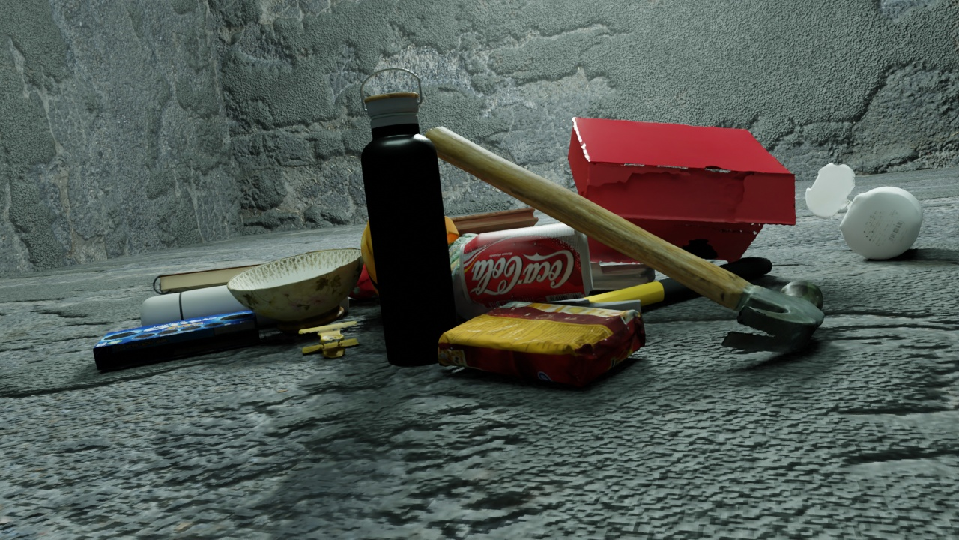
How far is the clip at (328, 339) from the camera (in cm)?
61.8
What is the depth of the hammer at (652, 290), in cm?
66.7
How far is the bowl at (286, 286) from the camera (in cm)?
73.1
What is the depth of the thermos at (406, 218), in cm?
55.3
